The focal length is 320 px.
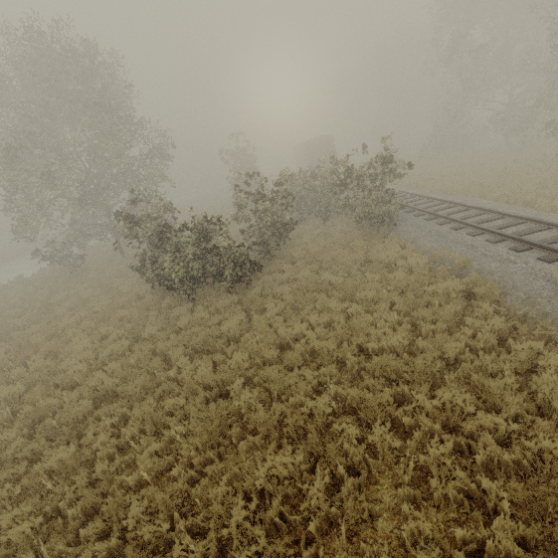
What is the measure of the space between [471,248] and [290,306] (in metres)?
6.43

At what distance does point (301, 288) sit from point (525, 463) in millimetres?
7808

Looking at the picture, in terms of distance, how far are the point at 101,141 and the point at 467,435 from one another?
2184 cm

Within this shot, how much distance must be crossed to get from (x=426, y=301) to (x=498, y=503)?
18.0 feet

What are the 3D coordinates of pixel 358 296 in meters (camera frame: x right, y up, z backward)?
(2.42, -0.54, -9.57)

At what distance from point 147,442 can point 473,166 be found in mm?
28644

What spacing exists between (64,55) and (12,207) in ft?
34.7

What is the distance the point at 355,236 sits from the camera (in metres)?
15.0

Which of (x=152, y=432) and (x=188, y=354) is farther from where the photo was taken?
(x=188, y=354)

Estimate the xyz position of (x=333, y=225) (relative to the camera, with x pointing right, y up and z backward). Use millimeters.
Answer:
(3309, 3234, -18902)

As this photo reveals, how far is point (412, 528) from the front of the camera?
4.04m

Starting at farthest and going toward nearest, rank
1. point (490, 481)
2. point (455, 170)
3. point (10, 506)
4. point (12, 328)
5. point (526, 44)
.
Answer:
1. point (526, 44)
2. point (455, 170)
3. point (12, 328)
4. point (10, 506)
5. point (490, 481)

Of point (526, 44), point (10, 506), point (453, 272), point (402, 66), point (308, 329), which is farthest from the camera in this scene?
point (402, 66)

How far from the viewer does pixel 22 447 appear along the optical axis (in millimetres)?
7355

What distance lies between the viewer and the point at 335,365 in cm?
747

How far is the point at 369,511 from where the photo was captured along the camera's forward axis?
179 inches

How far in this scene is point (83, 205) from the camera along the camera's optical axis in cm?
1971

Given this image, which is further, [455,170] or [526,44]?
[526,44]

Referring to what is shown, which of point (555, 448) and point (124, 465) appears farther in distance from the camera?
point (124, 465)

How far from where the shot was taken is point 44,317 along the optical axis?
1557 centimetres

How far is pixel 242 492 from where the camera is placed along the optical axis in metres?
5.14

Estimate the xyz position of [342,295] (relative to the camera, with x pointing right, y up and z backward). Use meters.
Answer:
(2.13, -0.55, -10.49)
